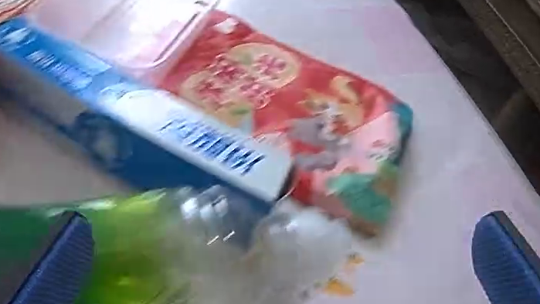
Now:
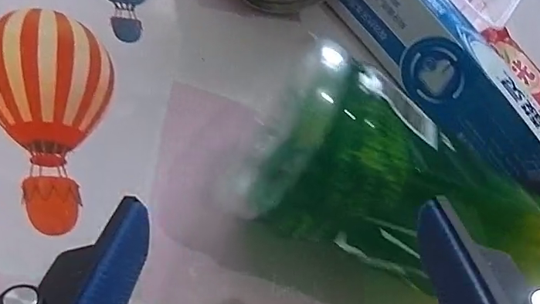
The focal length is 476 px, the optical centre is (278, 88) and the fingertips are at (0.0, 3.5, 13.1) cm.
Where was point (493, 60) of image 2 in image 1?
[156, 105]
